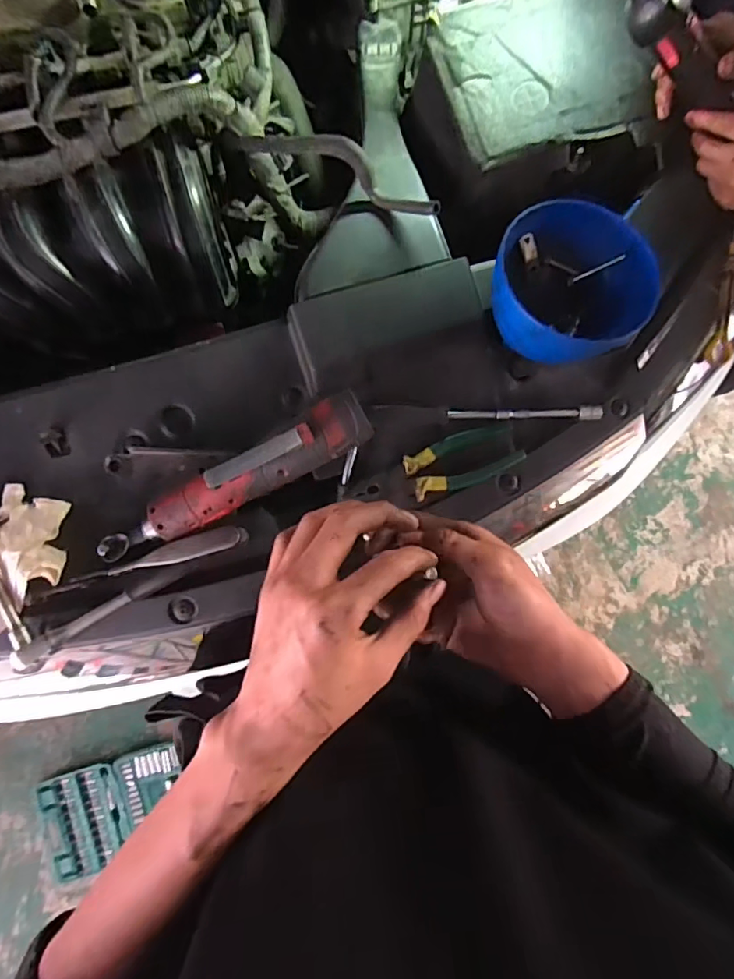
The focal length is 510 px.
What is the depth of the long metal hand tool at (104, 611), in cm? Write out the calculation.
Edge pixels: (18, 661), (189, 567)
Real size across the line of sight ≈ 18.5 cm
Size in pixels = √((189 − 18)² + (661 − 567)²) = 195 px
Depth = focal length × real size / size in pixels = 510 × 18.5 / 195 = 48.4 cm
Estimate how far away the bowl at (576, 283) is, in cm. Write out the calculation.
Edge pixels: (491, 282), (660, 282)
Real size across the line of sight ≈ 16.4 cm
Size in pixels = 660 − 491 = 169 px
Depth = focal length × real size / size in pixels = 510 × 16.4 / 169 = 49.5 cm
